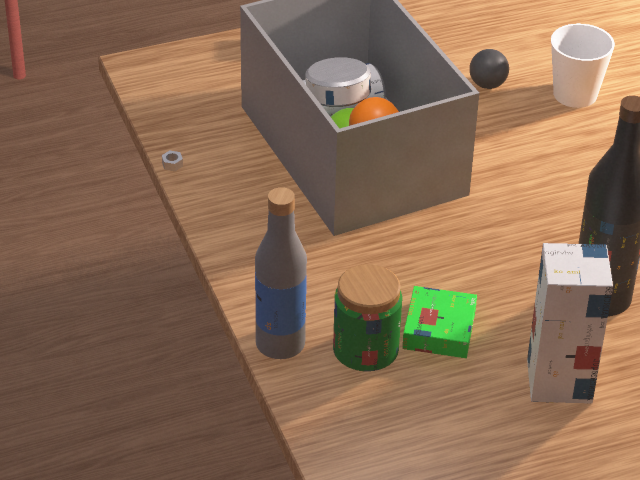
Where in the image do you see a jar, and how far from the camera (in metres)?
(367, 318), 2.070 metres

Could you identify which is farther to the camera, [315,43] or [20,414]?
[20,414]

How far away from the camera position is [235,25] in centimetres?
421.4

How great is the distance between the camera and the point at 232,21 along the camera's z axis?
422.6cm

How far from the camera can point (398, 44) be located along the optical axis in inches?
96.17

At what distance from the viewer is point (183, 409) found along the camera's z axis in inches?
129.74

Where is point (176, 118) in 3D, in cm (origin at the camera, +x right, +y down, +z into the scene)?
(-20.0, -16.9, 249.3)

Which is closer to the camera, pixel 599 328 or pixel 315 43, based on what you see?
pixel 599 328

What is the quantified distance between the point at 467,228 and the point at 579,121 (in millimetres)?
287

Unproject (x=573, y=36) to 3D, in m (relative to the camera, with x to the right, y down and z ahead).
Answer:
(0.358, -0.287, 2.530)

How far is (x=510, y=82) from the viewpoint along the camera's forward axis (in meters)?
2.570

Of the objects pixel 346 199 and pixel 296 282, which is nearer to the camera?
pixel 296 282

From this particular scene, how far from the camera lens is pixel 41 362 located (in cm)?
337.8

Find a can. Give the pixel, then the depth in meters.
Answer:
[339,81], 2.303 meters

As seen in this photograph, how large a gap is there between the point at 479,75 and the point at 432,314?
488 millimetres

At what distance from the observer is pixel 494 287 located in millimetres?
2248

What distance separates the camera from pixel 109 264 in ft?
11.763

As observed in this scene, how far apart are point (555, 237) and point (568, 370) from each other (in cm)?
29.9

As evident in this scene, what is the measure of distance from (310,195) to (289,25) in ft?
0.844
